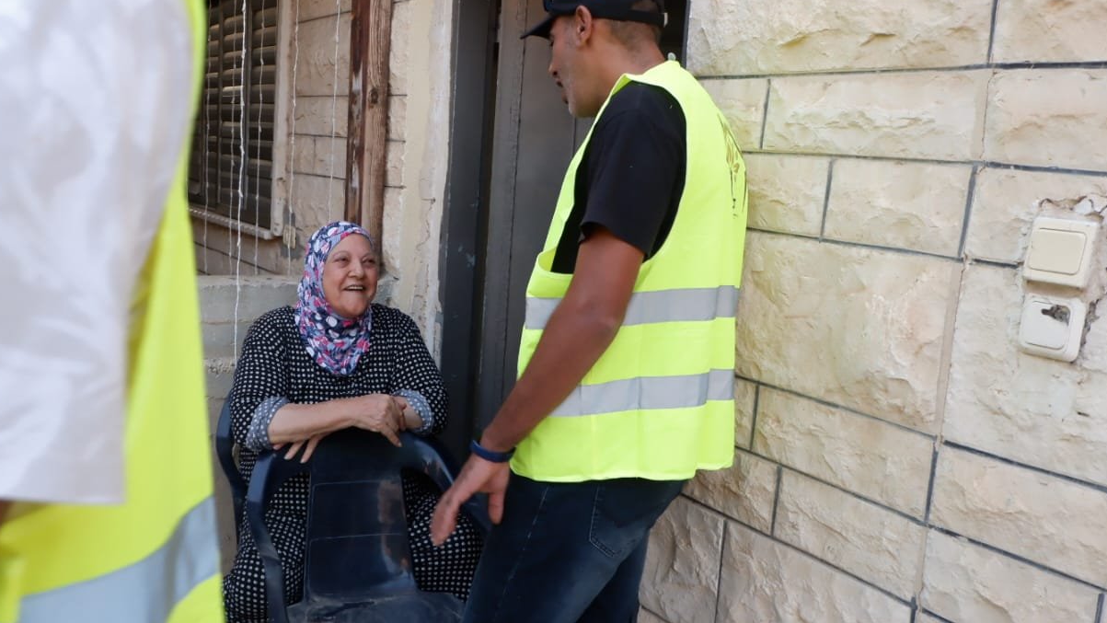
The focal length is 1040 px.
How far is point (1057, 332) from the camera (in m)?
1.62
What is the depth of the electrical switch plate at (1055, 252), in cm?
158.9
